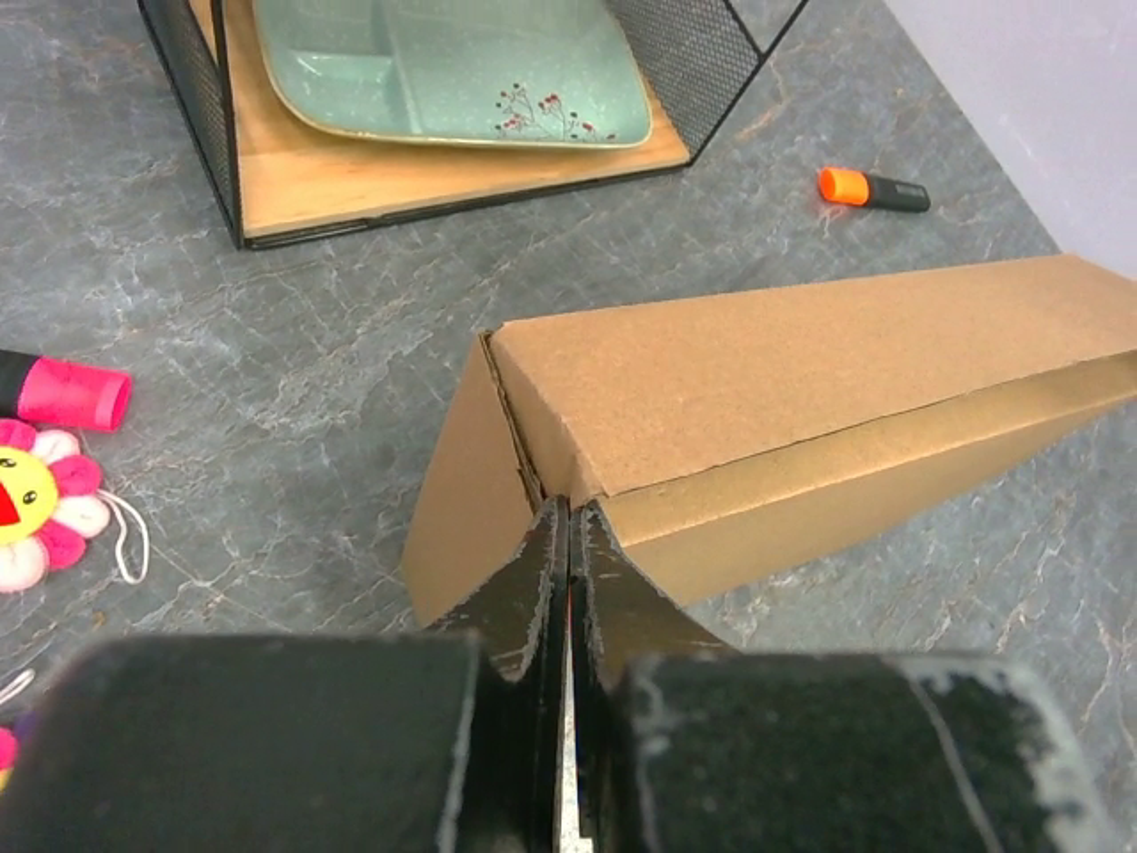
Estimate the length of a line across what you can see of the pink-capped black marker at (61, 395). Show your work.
Actual span: about 2.6 cm
Endpoints: (56, 426), (67, 362)
Apparent span = sqrt((67 - 56)^2 + (426 - 362)^2) = 65 px
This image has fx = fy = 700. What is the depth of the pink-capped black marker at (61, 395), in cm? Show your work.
Depth = focal length * actual span / apparent span = 700 * 2.6 / 65 = 28.0 cm
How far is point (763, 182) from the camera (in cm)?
50.5
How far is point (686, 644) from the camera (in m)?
0.08
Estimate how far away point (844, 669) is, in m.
0.03
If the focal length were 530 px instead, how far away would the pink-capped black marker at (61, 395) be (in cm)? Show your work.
Depth = focal length * actual span / apparent span = 530 * 2.6 / 65 = 21.2 cm
